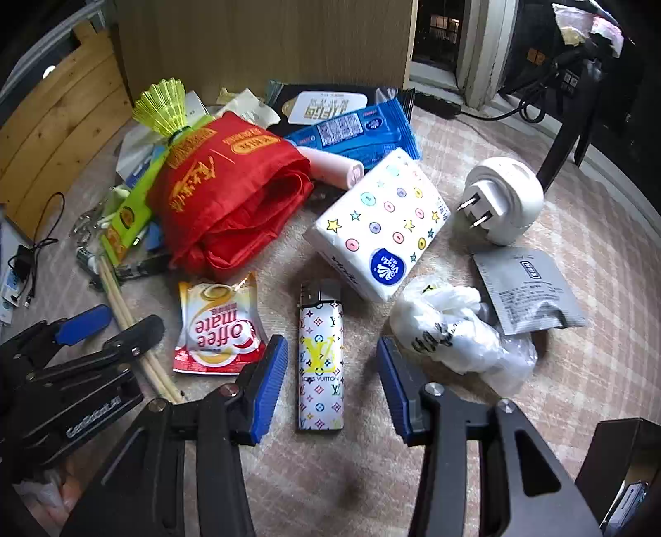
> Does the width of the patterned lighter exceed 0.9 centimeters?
yes
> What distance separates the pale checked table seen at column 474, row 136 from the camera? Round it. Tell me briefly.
Roughly 20 centimeters from the viewpoint.
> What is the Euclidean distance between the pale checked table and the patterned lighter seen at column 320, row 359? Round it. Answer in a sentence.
That's roughly 25 centimeters.
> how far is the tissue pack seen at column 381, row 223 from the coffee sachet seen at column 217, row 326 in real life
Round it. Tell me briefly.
11 centimeters
